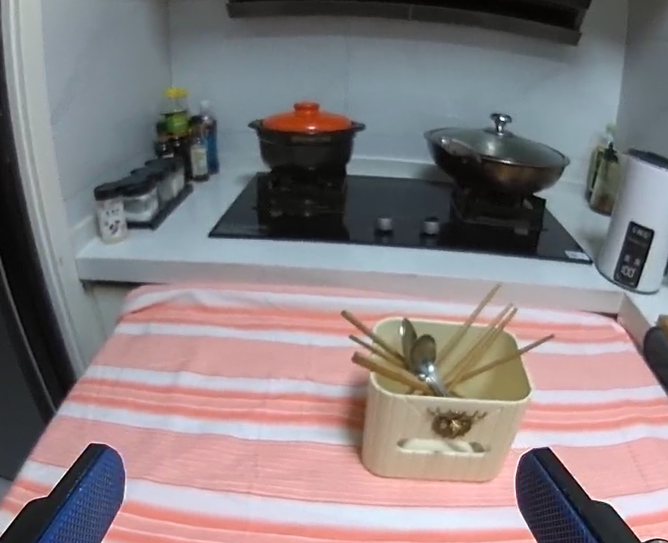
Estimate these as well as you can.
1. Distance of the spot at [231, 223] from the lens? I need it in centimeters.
92.5 cm
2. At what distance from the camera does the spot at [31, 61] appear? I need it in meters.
0.598 m
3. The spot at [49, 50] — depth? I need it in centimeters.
64.2 cm
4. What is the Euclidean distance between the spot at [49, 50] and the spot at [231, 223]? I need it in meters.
0.498 m
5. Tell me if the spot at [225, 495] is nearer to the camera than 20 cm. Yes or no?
no
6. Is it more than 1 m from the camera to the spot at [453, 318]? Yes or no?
no
